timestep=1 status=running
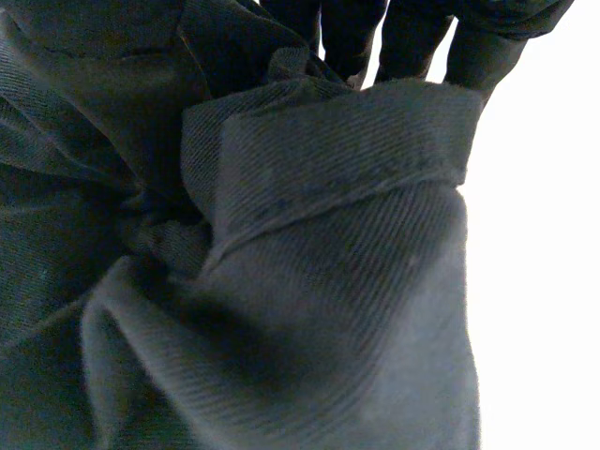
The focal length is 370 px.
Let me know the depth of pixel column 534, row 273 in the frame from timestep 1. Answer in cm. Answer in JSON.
{"estimate_cm": 48.2}
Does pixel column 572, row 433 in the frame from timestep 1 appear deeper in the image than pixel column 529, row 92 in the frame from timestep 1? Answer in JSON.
{"estimate": false}
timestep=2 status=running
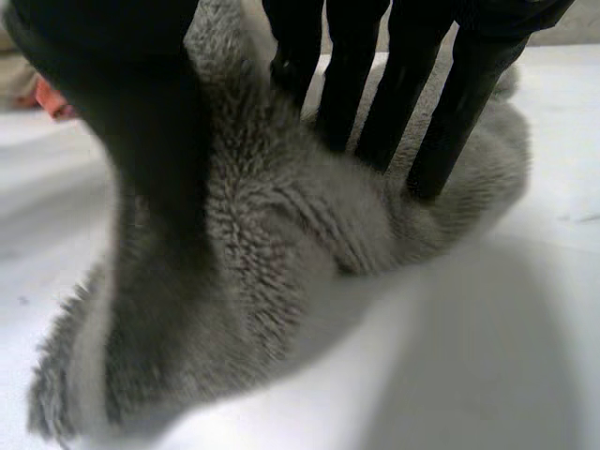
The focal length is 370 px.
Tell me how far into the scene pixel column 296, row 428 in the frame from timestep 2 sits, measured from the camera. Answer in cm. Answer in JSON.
{"estimate_cm": 10.2}
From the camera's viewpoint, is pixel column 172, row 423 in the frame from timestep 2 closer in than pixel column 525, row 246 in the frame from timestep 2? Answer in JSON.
{"estimate": true}
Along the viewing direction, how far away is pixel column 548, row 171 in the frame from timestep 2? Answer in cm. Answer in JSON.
{"estimate_cm": 20.9}
